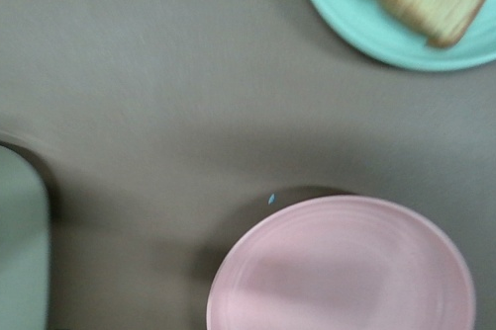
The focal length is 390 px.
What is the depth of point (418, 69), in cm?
25.2
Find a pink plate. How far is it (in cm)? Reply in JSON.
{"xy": [340, 305], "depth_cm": 31.6}
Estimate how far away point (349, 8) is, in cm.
24.5
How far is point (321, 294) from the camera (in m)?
0.31
